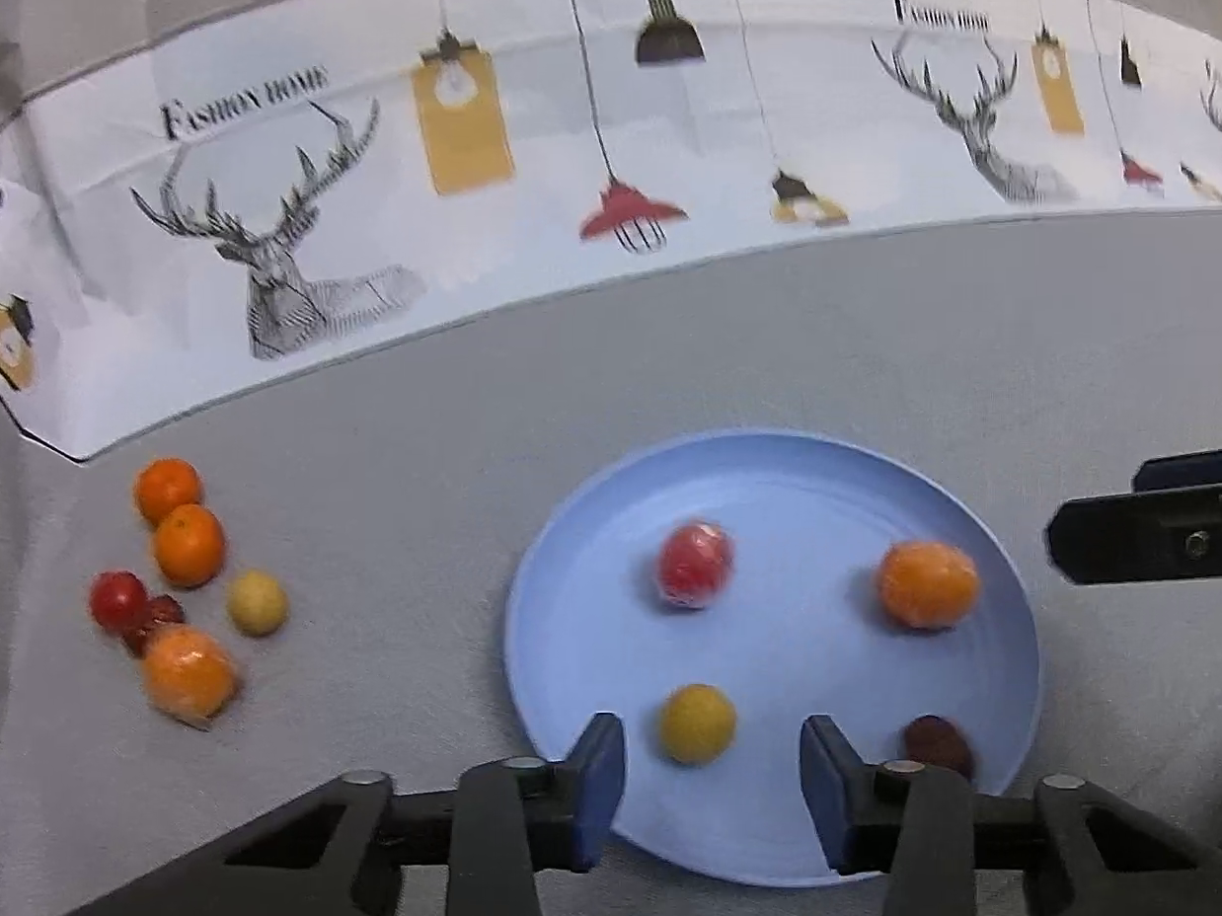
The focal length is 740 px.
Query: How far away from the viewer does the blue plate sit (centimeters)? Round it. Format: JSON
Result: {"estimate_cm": 28}
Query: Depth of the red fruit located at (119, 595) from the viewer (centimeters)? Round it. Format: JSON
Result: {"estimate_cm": 25}
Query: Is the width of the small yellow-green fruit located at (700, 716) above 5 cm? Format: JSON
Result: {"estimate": false}
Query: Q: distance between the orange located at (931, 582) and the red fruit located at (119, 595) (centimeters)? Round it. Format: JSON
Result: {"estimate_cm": 35}
